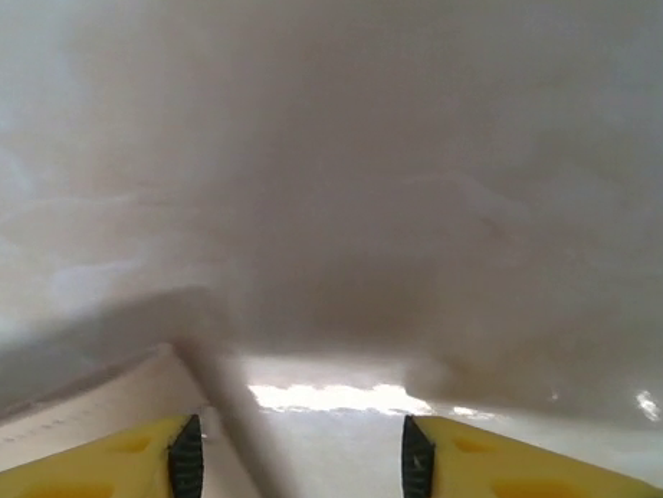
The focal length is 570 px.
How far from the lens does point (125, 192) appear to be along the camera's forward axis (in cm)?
10.2

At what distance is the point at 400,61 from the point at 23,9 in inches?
2.61

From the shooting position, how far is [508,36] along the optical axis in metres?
0.086

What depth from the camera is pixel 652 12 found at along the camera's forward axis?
0.270 ft

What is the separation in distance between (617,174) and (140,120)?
7.9 cm

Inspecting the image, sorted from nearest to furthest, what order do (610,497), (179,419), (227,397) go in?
(610,497) → (179,419) → (227,397)

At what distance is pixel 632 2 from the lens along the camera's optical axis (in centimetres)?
8.2

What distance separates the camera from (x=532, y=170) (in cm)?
9.1

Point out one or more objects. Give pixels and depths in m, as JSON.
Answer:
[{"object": "tan card", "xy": [55, 418], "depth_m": 0.109}]

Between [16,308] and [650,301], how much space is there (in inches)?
4.65

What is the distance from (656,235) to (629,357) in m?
0.021

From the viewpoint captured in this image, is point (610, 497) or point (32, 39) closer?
point (610, 497)

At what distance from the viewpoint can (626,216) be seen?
9.1cm

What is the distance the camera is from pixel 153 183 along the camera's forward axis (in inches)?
3.96

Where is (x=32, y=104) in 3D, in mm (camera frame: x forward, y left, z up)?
(99, 55, 26)

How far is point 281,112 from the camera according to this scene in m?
0.094

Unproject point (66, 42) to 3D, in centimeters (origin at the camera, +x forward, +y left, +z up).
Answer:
(9.5, 4.6, 3.6)

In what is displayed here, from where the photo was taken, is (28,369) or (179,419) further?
(28,369)
